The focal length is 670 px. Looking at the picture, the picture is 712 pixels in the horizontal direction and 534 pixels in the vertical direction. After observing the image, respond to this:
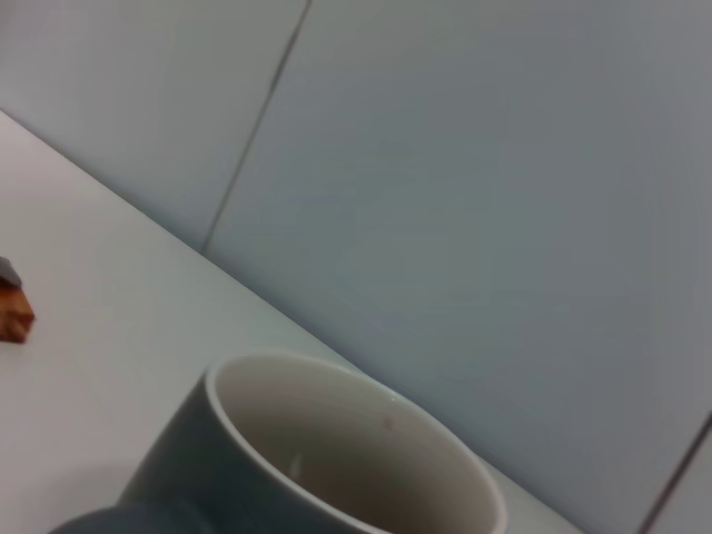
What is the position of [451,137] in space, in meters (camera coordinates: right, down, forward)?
(0.062, -0.093, 0.479)

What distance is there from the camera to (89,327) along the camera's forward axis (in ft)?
1.16

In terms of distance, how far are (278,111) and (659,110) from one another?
0.946 feet

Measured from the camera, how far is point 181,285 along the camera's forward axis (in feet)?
1.58

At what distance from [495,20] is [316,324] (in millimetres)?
256

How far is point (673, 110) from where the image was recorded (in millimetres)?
411

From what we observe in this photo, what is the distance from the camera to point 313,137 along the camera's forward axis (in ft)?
1.76

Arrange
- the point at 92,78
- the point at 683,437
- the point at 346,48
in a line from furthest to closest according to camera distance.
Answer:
the point at 92,78 → the point at 346,48 → the point at 683,437

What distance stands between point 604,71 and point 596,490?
0.864 feet

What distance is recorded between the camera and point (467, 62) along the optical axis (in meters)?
0.48

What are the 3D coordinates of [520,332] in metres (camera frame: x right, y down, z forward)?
(0.105, 0.043, 0.451)

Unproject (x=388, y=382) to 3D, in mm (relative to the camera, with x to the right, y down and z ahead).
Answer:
(19, 83, 492)

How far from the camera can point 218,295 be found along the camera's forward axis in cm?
50.3

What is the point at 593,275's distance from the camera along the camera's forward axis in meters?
0.43

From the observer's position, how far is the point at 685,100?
0.41 meters

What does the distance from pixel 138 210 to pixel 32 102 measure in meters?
0.20

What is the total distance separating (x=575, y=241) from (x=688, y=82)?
114mm

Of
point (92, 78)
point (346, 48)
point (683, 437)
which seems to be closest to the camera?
point (683, 437)

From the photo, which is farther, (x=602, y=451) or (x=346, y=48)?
(x=346, y=48)

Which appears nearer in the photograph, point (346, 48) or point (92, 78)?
point (346, 48)

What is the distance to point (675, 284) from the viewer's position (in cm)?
40.6

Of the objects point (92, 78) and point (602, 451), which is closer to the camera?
point (602, 451)

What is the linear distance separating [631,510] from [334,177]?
1.010ft
